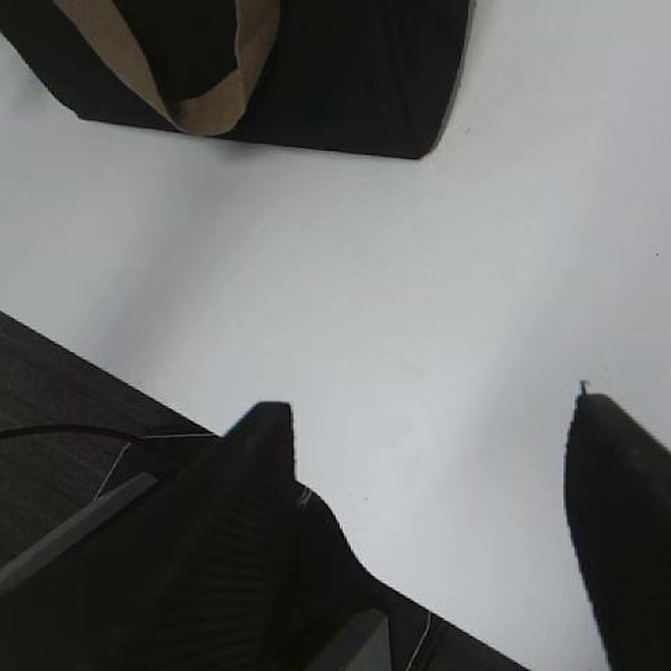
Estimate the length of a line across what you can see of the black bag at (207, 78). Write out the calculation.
True span ≈ 25.7 cm
Edge pixels: (41, 78), (456, 78)
Span in pixels = 456 − 41 = 415 px
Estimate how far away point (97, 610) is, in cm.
6.3
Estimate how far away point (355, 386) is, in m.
0.419
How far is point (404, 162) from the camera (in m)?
0.438
